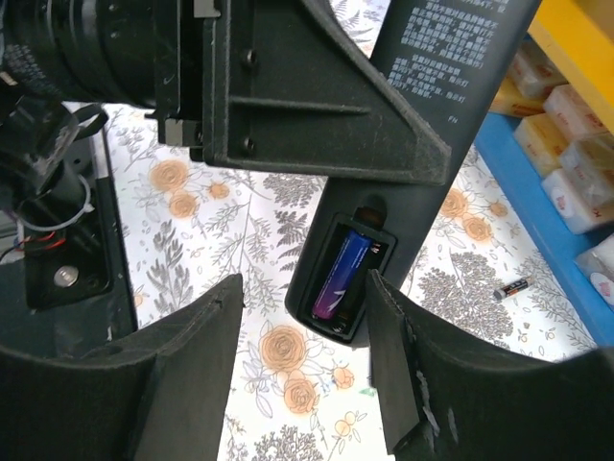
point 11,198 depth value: 11 in
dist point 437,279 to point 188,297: 9 in
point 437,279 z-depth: 15 in
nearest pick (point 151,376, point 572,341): point 151,376
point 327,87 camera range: 5 in
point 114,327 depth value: 13 in
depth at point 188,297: 13 in
